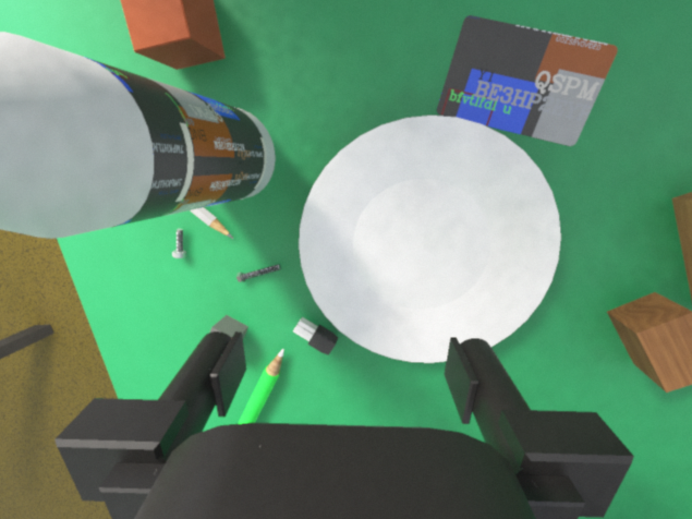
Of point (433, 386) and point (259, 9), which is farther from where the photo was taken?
point (433, 386)

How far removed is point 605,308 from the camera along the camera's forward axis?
0.708 feet

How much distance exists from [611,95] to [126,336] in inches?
16.34

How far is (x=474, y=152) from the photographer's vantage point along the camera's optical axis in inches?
7.51

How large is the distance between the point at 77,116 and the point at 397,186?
0.166m

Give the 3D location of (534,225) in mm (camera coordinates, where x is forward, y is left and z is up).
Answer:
(196, -117, 21)

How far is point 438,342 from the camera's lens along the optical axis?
230mm

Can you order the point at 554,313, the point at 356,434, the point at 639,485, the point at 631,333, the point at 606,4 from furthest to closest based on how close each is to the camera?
1. the point at 639,485
2. the point at 554,313
3. the point at 631,333
4. the point at 606,4
5. the point at 356,434

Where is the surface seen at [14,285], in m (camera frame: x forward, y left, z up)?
(1.267, 1.319, -0.103)

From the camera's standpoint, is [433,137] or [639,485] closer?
[433,137]

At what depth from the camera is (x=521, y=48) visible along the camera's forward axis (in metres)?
0.183

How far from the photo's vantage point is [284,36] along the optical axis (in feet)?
0.669

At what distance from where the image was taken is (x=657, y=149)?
0.186 meters

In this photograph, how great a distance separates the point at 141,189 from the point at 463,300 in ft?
0.662

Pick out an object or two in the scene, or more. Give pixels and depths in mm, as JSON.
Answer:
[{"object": "bottle", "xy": [112, 145], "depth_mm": 101}, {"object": "bolt", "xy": [257, 273], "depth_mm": 250}, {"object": "plate", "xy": [428, 237], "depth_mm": 220}, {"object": "plug", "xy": [316, 336], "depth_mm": 247}, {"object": "card", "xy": [524, 80], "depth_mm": 187}, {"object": "block", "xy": [658, 339], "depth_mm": 187}]

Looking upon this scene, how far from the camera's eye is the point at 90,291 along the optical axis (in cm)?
29.3

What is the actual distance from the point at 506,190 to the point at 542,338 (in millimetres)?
115

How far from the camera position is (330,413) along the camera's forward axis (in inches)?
11.17
